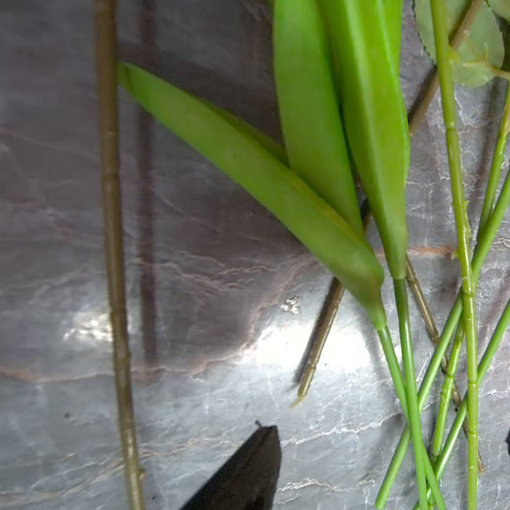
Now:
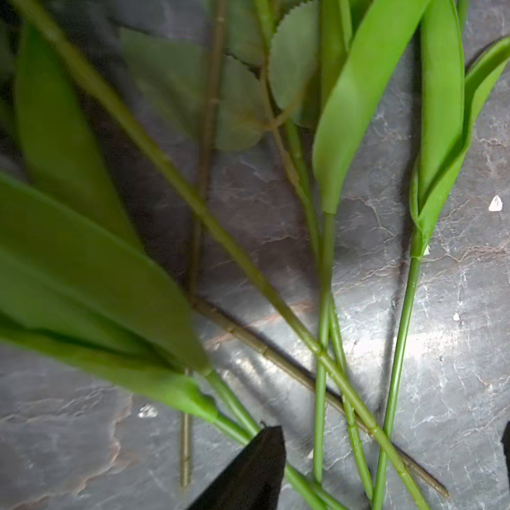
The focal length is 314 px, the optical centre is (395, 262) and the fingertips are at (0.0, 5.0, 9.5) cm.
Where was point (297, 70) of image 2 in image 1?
out of view
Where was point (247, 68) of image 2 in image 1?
[495, 18]
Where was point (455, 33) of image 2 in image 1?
out of view
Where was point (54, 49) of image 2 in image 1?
out of view
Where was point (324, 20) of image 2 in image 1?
out of view
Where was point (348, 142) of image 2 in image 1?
out of view
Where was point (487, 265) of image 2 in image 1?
out of view
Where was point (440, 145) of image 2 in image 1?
out of view
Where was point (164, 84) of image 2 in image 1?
out of view
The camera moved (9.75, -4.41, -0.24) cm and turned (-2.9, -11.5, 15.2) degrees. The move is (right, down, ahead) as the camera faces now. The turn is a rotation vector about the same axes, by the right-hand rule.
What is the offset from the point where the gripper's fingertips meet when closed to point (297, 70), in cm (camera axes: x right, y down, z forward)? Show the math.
In image 1: out of view, so can't triangulate
Estimated depth ≈ 12.0 cm
Right of the camera ≈ -3.7 cm
Down from the camera ≈ -6.9 cm
Offset = (right, down, depth) − fingertips = (-3.7, -6.9, 12.0) − (0.0, 5.0, 9.5) = (-3.7, -11.9, 2.5) cm
Would the fingertips close on that exact spot? no
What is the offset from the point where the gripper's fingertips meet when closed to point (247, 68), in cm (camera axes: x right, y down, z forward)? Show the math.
In image 1: (495, 18)
Lens distortion: small
Corrected for the turn = (495, 18) rotated by (2.9, 11.5, -15.2) degrees = (495, -56)
Shift in x = 495 − 247 = 248 px
Pixels from centre = 495 − 395 = 100 px
Depth = (focal length × move right − pixels from centre × move ahead) ÷ shift = (314 × 9.75 − 100 × (-0.24)) ÷ 248 = (3061.5 − (-24)) ÷ 248 = 3085.5 ÷ 248 = 12.4 cm
Right of the camera ≈ -5.8 cm
Down from the camera ≈ -7.2 cm
Offset = (right, down, depth) − fingertips = (-5.8, -7.2, 12.4) − (0.0, 5.0, 9.5) = (-5.8, -12.2, 2.9) cm
Would the fingertips close on that exact spot? no
